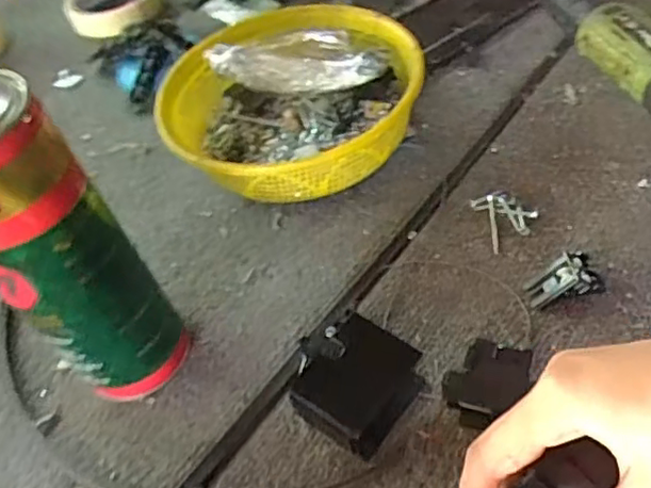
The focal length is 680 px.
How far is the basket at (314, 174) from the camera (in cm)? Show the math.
Edge pixels: (154, 101), (416, 101)
Real size ~ 20.3 cm
Apparent size = 416 - 154 = 262 px
Depth = focal length * real size / apparent size = 680 * 20.3 / 262 = 52.7 cm
